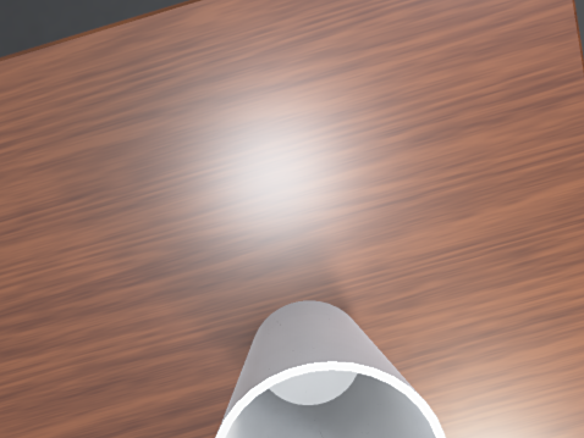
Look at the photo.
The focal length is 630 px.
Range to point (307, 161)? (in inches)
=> Estimated at 12.4 inches.
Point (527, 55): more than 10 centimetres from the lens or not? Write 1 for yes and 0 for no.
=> 1
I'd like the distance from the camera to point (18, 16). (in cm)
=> That's 102.7 centimetres.
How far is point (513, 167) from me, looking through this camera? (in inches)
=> 12.6 inches or so.
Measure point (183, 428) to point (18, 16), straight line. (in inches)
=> 35.7 inches
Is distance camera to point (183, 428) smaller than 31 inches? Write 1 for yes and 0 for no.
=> 1
